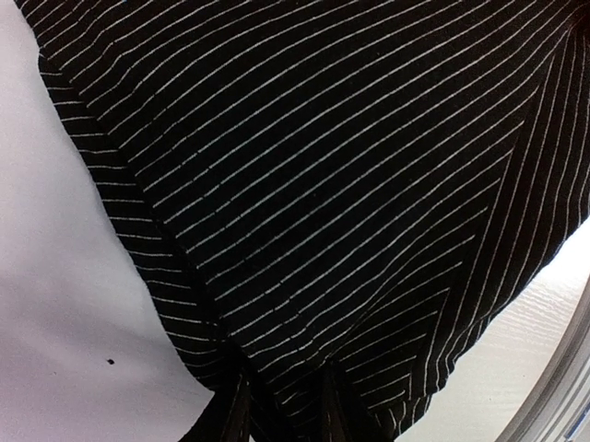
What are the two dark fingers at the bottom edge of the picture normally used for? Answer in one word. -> Gripping
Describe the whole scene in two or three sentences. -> A black fabric item with thin white stripes lies folded and rumpled over a pale surface. Dark gripper fingers reach in at the bottom, and there is a small dark mark on the pale area at the lower left. A curved, shiny edge shows in the bottom right corner.
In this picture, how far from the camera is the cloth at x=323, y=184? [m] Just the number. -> 0.078
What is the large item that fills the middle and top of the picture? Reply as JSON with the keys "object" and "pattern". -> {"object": "cloth", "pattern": "thin white stripes on black"}
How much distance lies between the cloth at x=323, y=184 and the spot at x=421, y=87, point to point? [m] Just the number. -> 0.040
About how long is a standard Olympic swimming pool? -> 50 metres
